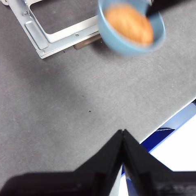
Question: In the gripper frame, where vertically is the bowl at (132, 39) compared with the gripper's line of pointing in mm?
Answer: up: 54

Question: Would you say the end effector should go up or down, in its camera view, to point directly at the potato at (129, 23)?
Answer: up

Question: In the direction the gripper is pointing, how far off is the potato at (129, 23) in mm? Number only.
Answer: 237

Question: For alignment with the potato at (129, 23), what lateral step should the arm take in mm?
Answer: right: 11

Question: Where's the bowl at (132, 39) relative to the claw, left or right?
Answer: right

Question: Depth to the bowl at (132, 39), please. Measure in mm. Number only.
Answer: 317

